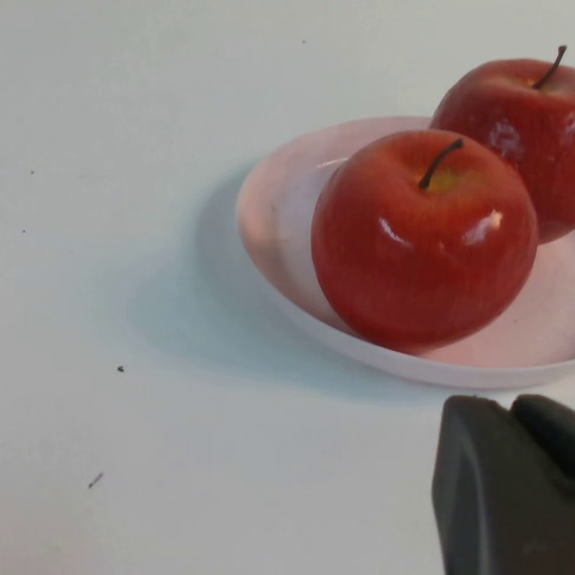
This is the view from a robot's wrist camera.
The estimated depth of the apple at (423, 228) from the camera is 24 cm.
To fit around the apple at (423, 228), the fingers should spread 8 cm.
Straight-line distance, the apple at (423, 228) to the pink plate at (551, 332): 10 cm.
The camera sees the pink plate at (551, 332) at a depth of 29 cm.
